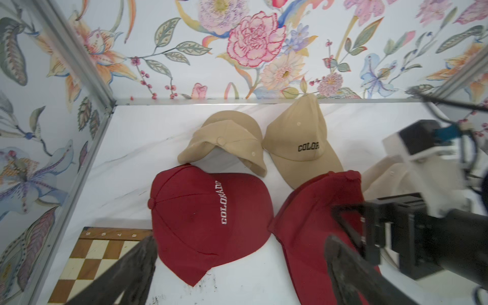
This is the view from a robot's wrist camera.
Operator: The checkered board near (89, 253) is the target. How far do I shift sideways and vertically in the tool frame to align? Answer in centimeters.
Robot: 24.3 centimeters to the left, 17.6 centimeters down
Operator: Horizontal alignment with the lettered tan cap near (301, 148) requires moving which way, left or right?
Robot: right
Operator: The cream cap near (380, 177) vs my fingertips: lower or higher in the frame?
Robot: higher
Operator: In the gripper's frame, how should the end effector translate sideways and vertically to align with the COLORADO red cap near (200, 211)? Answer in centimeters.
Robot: 6.4 centimeters to the left, 11.4 centimeters down
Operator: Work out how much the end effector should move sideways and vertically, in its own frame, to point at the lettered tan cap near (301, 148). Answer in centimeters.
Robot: 14.1 centimeters to the right, 9.4 centimeters down
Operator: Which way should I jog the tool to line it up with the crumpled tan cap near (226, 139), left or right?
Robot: left
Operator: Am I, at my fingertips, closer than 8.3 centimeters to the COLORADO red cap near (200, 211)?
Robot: no
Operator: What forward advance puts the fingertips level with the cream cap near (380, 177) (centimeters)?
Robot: 23.3 centimeters
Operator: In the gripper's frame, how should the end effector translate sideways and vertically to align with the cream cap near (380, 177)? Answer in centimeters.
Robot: 29.3 centimeters to the right, 12.4 centimeters down
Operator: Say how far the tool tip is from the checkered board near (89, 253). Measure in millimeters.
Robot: 320 millimeters
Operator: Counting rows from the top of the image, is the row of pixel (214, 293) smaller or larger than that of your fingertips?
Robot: larger
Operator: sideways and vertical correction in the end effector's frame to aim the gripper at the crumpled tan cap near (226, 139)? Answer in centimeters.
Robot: 2.8 centimeters to the left, 4.3 centimeters down
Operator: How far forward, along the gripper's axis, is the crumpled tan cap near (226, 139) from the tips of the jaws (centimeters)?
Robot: 23.3 centimeters
